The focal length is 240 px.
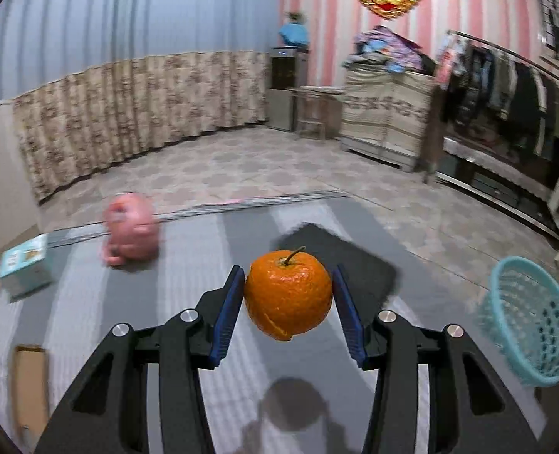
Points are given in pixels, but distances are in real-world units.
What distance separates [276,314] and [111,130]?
2.310 m

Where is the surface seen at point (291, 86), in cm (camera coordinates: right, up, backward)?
(12.3, 161.1, -239.7)

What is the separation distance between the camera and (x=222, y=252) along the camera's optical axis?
31.3 centimetres

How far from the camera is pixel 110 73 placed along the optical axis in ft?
4.310

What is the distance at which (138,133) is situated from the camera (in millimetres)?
1860

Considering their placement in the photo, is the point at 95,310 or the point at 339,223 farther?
the point at 339,223

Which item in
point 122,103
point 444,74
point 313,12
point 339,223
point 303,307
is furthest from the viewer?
point 313,12

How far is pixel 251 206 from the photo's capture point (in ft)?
1.300

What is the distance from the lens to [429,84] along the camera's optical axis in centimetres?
133.5

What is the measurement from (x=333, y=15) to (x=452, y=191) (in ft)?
7.419

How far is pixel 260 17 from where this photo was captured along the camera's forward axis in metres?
2.014

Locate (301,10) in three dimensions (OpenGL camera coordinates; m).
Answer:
(0.237, 2.628, -1.986)

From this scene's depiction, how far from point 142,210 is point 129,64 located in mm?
2114

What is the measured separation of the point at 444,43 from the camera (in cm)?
109.5

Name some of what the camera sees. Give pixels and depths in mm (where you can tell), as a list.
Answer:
- pink mug (131, 230): 258 mm
- orange (288, 295): 105 mm
- brown phone case (27, 384)
- teal tissue box (24, 266)
- striped grey bed cover (195, 260): 298 mm

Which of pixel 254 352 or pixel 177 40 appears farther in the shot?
pixel 177 40

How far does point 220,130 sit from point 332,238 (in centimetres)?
274.3

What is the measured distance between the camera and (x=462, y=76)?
1113mm
